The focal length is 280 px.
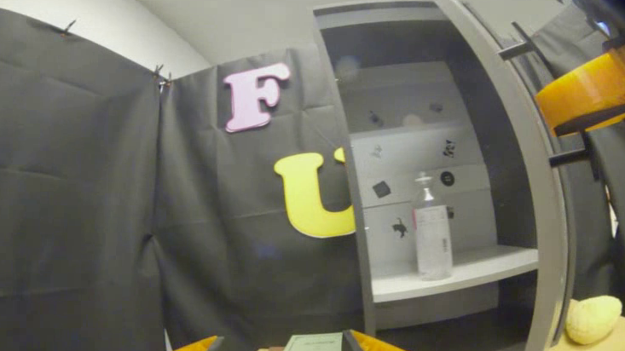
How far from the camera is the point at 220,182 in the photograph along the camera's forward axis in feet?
1.53

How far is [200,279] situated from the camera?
0.42m

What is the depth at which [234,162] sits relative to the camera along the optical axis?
0.48m

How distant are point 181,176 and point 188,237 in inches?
5.28

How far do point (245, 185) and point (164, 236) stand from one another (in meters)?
0.20

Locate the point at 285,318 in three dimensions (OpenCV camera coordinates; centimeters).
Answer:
(-4.0, 26.2, 38.5)

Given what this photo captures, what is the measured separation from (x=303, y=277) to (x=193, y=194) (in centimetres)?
25.9

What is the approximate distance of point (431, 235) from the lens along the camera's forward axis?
25.1 cm

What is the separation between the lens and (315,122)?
18.83 inches

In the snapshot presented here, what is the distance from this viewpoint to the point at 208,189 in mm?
466

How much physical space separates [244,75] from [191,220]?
350mm

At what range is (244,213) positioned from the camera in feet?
1.46

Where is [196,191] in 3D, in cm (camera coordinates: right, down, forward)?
(-21.2, 3.0, 46.7)

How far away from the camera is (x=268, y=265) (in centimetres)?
41.2

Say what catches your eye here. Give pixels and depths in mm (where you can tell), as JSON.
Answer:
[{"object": "cabinet shelf", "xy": [465, 273]}, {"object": "bottle", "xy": [432, 229], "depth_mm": 252}]
